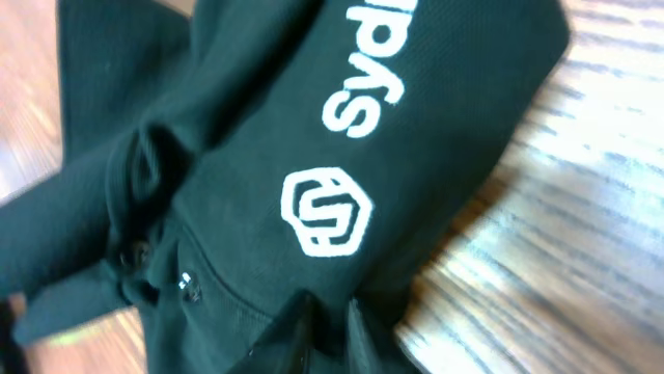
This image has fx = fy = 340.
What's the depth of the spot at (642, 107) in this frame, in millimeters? 103
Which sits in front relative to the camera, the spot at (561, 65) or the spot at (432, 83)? spot at (432, 83)
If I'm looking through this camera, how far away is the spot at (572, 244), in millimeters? 110
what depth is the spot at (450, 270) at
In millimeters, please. 129
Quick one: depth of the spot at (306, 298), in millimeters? 85
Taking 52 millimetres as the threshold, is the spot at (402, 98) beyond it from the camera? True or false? True
